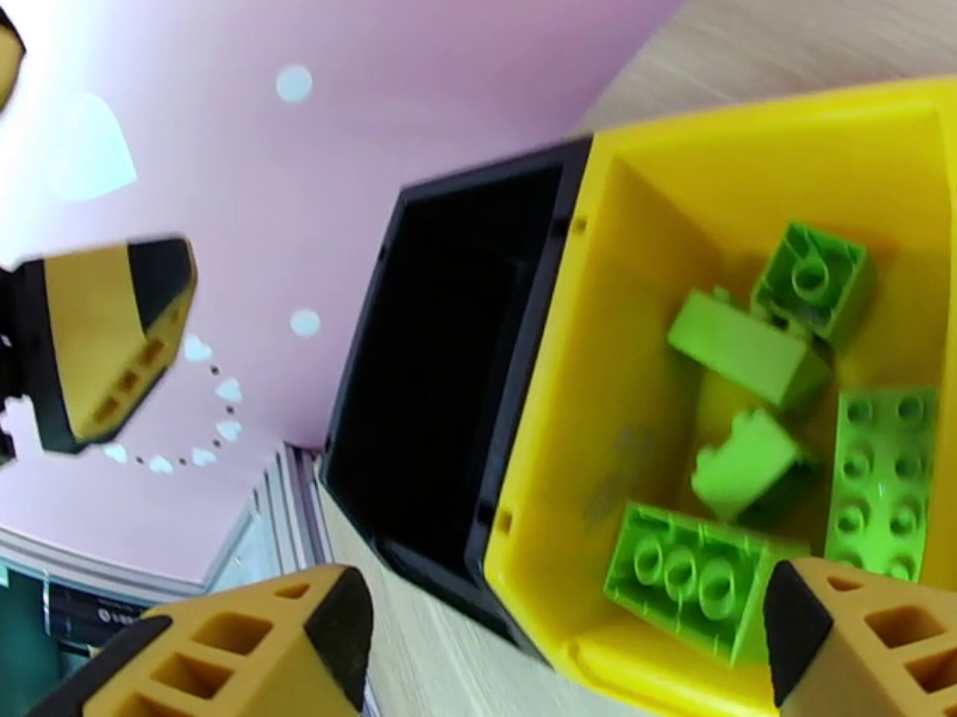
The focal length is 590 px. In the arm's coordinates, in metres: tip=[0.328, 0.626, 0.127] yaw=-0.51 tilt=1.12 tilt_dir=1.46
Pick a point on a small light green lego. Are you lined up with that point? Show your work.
Small light green lego: pixel (687, 573)
Going straight down, the gripper lands at: (735, 590)
Gap right in the image ≈ -0.018 m
Gap up in the image ≈ 0.006 m
Image right, in the arm's axes = (cos(yaw), sin(yaw)) = (cos(-0.51), sin(-0.51)) = (0.873, -0.488)
Image up, in the arm's axes = (-sin(yaw), cos(yaw)) = (0.488, 0.873)
Move = gap right · image right + gap up · image up = -0.018 · (0.873, -0.488) + 0.006 · (0.488, 0.873) = (-0.013, 0.014) m
New position = tip + move = (0.328, 0.626) + (-0.013, 0.014) = (0.315, 0.640) m
Distance to move = √((-0.013)² + 0.014²) = 0.019 m
Lined up (within 0.02 m)? 0.019 < 0.02, so yes
